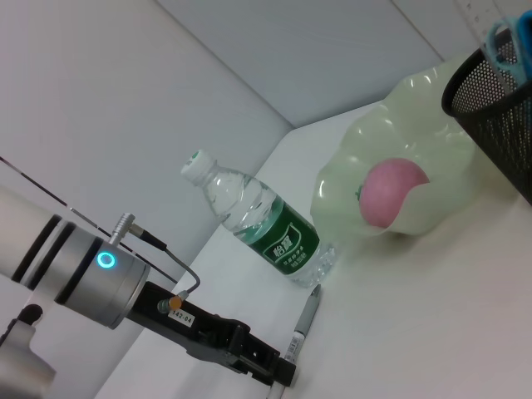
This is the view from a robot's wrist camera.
- Straight-line distance, the pen at pixel (x=302, y=328) to the bottle at pixel (x=248, y=208), in inches? A rough figure will do. Just the number.
= 5
- The bottle less wide than 3 inches? Write 1 for yes and 0 for no.
= 1
- How big is the bottle along its longest side, in inches? A rough figure will do. Just the number.
= 7
- Compute the depth of the bottle in camera coordinates. In inches, please. A rough figure will do. Just the number.
= 19
